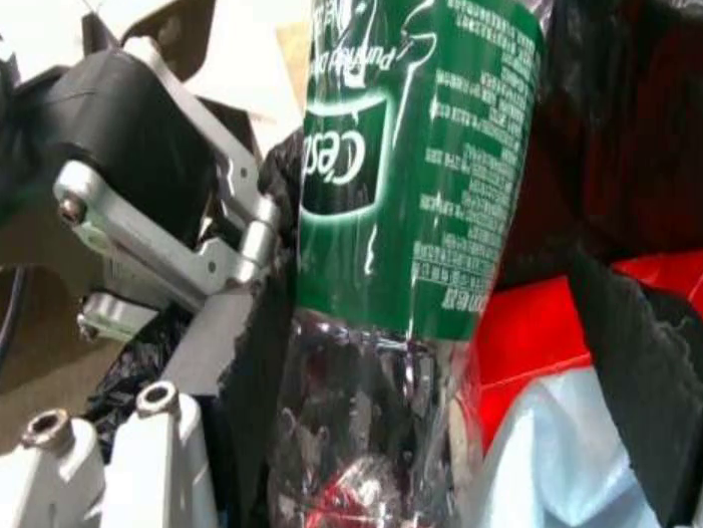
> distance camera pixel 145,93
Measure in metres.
0.12 metres
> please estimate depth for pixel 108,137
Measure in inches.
5 inches
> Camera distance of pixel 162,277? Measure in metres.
0.13 metres
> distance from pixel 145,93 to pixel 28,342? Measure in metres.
0.74 metres
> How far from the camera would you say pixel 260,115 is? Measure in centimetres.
59 centimetres
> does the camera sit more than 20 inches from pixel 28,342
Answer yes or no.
yes
